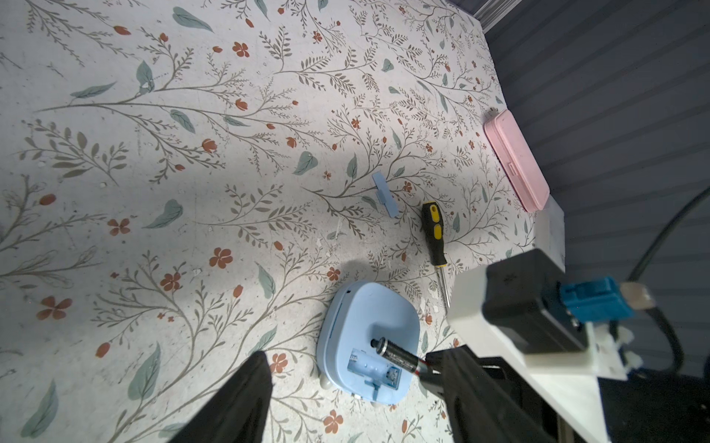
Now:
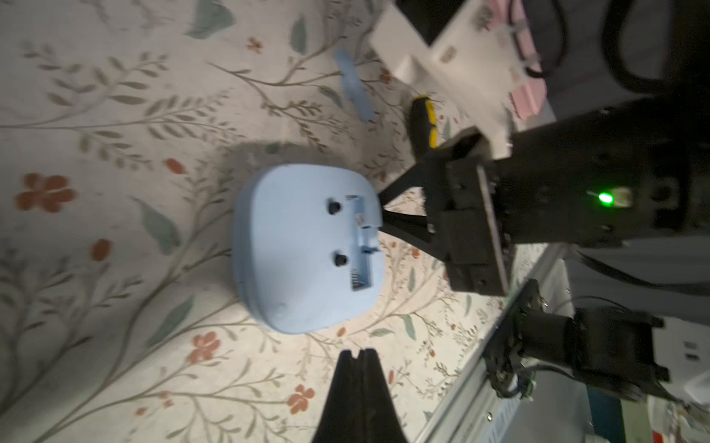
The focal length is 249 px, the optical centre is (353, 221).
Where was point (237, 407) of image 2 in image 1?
[292, 413]
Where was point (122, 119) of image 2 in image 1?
[258, 220]
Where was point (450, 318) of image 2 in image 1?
hidden
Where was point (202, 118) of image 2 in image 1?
[295, 218]
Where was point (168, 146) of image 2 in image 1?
[276, 234]
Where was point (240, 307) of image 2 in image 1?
[302, 339]
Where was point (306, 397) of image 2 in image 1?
[337, 421]
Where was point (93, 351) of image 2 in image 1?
[225, 351]
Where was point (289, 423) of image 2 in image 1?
[323, 439]
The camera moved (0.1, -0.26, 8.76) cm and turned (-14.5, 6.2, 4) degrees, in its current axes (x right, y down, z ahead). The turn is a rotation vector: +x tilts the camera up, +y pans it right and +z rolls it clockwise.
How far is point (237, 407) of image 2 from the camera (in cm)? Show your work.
In image 1: (292, 413)
Lens distortion: small, but non-square pixels can throw off triangulation
Depth by eye ≈ 14.3 cm
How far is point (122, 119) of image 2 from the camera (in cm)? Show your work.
In image 1: (258, 220)
Lens distortion: small
Corrected for the turn = (258, 220) rotated by (14.5, -6.2, -4) degrees = (220, 162)
Parallax in x = 220 - 122 = 98 px
Pixels from centre = 220 - 353 = -133 px
Depth = (focal length × move right - pixels from centre × move ahead) / parallax = (249 × 0.1 - (-133) × 8.76) / 98 = (24.9 - (-1165.08)) / 98 = 1189.98 / 98 = 12.1 cm
